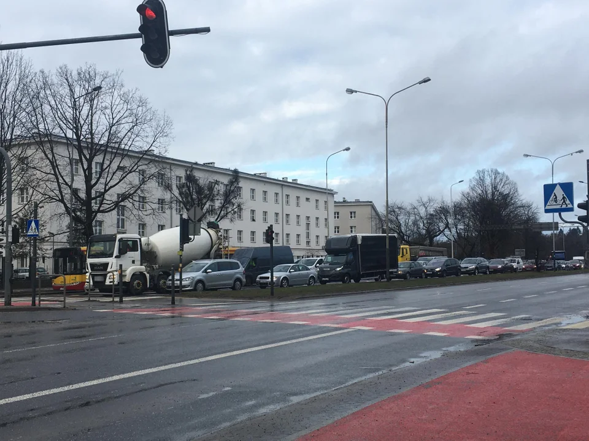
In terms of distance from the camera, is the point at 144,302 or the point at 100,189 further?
the point at 100,189

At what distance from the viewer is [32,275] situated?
20953 mm

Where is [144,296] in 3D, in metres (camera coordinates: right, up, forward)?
(-7.20, -3.67, 28.47)

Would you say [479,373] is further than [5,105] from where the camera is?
No

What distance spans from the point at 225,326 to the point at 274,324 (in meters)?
1.21

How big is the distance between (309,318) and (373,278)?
29570 millimetres

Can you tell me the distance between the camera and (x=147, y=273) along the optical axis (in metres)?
31.2

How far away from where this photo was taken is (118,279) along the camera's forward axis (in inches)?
1157

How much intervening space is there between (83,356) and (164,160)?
49056 mm

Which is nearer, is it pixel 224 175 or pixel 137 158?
pixel 137 158

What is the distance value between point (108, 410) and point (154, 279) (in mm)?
25175

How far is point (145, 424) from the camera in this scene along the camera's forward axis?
19.9 feet

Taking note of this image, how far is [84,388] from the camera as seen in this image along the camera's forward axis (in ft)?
25.3

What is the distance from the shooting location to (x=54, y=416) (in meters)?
6.37

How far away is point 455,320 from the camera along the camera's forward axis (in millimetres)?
15766

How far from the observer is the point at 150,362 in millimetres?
9516

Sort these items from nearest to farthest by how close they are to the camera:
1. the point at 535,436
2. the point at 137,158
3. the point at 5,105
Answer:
the point at 535,436 → the point at 5,105 → the point at 137,158

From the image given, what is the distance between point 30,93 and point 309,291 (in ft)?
67.0

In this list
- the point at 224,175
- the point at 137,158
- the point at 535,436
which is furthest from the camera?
the point at 224,175

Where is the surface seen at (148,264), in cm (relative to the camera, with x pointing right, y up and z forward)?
(-788, -237, 3209)

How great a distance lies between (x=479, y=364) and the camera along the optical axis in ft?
29.0

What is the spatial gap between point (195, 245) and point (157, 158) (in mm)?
14749

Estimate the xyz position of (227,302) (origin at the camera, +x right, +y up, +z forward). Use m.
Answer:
(-2.64, -3.25, 23.56)
